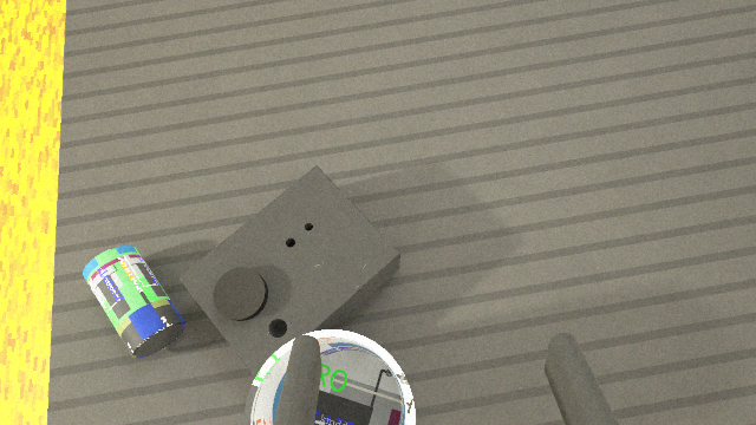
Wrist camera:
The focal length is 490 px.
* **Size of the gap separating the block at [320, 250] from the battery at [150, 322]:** 0.017 metres
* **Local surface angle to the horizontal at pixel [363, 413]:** 0 deg
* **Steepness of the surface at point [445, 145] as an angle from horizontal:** 0 deg
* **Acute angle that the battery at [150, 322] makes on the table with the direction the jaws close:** 51 deg
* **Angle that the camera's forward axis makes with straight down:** 18 deg
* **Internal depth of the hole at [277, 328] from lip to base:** 0.012 metres
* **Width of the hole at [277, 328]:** 0.010 metres
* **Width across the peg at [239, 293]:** 0.028 metres
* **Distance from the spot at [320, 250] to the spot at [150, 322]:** 0.105 metres
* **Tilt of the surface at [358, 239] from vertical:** 90 deg
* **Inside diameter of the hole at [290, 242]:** 0.005 metres
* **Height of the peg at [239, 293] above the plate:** 0.007 metres
